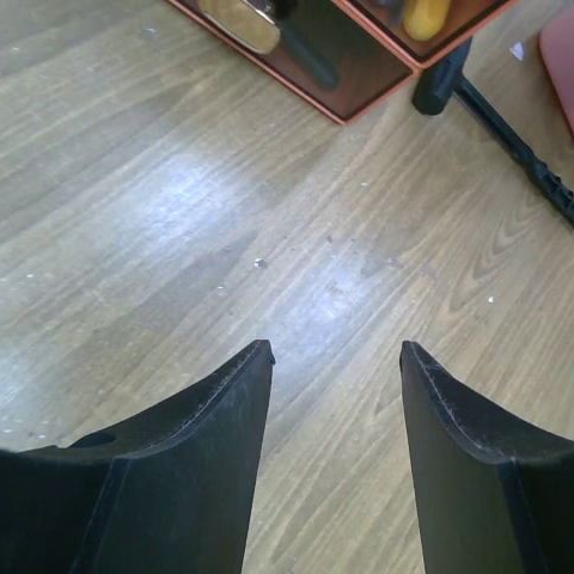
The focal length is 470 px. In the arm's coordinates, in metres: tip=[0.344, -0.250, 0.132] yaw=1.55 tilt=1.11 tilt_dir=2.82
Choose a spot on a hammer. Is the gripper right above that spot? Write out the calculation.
Hammer: at (513, 142)
Where the gripper would land: (230, 357)
Offset right in the picture ~ 0.214 m
Offset up in the picture ~ 0.168 m
Picture right, in the arm's axes = (cos(yaw), sin(yaw)) = (cos(1.55), sin(1.55)) = (0.021, 1.000)
Picture up, in the arm's axes = (-sin(yaw), cos(yaw)) = (-1.000, 0.021)
Move = offset right * picture right + offset up * picture up = 0.214 * (0.021, 1.000) + 0.168 * (-1.000, 0.021) = (-0.164, 0.218) m
Target = tip + move = (0.344, -0.250) + (-0.164, 0.218) = (0.180, -0.032) m
Length of the move = sqrt((-0.164)**2 + 0.218**2) = 0.273 m
Lined up (within 0.02 m)? 0.273 >= 0.02, so no
